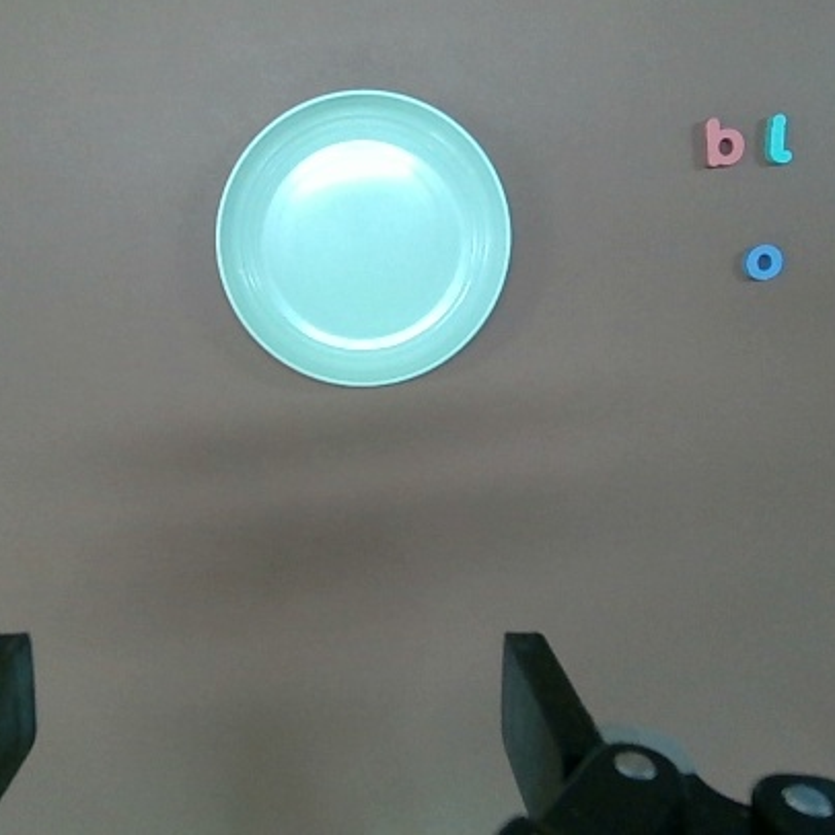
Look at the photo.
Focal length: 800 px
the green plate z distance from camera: 22 inches
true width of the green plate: 8 inches
